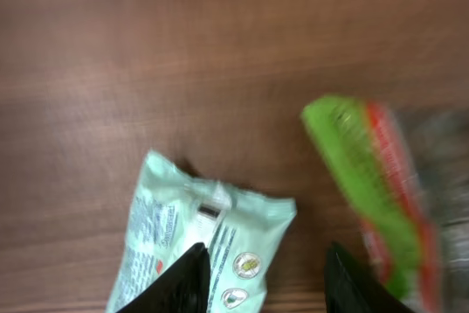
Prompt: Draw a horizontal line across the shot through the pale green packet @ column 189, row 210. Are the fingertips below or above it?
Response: below

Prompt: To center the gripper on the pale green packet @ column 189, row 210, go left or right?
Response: left

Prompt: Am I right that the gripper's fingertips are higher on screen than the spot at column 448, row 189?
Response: no

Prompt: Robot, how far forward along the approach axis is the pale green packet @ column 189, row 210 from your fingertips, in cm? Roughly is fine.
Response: 4 centimeters

